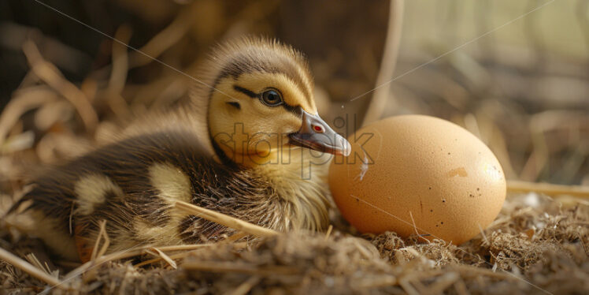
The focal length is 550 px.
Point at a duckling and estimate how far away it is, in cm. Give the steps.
Position in the image: (200, 161)
Opposite edges: (32, 232), (316, 111)
Size in pixels = √((316 − 32)² + (232 − 111)²) = 309 px
True size ≈ 10.7 cm
Depth = focal length × true size ÷ size in pixels = 550 × 10.7 ÷ 309 = 19.0 cm
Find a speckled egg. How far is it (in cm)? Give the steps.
Position in the image: (417, 180)
Opposite edges: (329, 170), (504, 188)
Size in pixels = √((504 − 329)² + (188 − 170)²) = 176 px
True size ≈ 5.9 cm
Depth = focal length × true size ÷ size in pixels = 550 × 5.9 ÷ 176 = 18.4 cm
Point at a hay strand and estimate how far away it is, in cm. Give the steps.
Position in the image: (225, 220)
Opposite edges: (175, 204), (277, 234)
Size in pixels = √((277 − 175)² + (234 − 204)²) = 106 px
True size ≈ 3.2 cm
Depth = focal length × true size ÷ size in pixels = 550 × 3.2 ÷ 106 = 16.6 cm
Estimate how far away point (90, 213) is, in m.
0.182
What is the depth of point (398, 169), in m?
0.184
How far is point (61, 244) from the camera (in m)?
0.192
